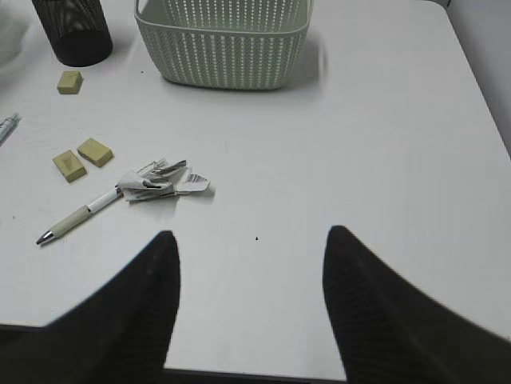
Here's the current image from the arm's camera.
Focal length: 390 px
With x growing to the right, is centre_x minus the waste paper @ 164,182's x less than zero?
No.
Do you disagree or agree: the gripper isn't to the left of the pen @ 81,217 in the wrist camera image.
Agree.
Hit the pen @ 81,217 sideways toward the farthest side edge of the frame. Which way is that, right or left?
Right.
